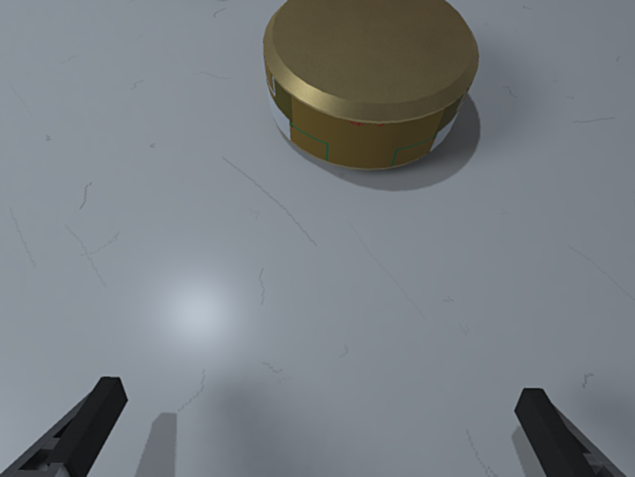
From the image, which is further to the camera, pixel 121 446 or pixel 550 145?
pixel 550 145

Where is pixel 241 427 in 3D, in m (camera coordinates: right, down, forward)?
(-0.023, 0.057, 0.110)

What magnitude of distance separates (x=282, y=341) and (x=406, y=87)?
97mm

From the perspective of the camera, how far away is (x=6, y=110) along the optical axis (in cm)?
16.7

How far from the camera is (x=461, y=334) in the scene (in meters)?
0.125

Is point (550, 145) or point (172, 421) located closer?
point (172, 421)

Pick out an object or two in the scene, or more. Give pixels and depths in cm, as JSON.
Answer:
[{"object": "can", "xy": [368, 78], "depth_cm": 13.0}]

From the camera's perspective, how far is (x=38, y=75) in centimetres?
17.7

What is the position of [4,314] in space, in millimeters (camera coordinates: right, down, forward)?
(-106, 25, 125)

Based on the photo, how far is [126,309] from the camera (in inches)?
4.96

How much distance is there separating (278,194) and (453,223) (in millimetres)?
70

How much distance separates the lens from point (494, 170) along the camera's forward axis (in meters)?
0.157

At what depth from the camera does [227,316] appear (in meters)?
0.126

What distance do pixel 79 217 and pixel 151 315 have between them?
0.052 m

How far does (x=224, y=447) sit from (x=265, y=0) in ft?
0.723

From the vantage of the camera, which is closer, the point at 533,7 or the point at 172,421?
the point at 172,421

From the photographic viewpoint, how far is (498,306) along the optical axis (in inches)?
5.09

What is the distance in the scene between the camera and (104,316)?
125 millimetres
